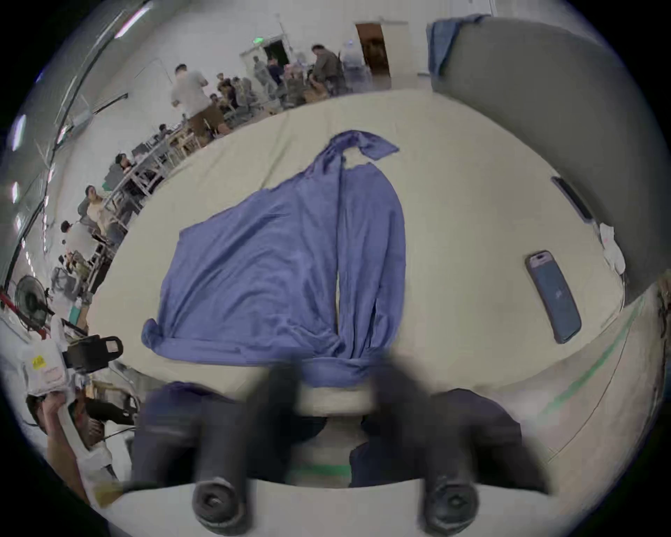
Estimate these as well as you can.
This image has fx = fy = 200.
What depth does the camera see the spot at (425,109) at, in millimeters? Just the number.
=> 608
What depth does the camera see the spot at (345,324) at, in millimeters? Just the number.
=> 245
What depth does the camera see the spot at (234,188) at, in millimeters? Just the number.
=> 525
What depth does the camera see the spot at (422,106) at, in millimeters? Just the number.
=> 640
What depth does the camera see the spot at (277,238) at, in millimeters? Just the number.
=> 356
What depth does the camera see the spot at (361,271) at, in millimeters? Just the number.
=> 278
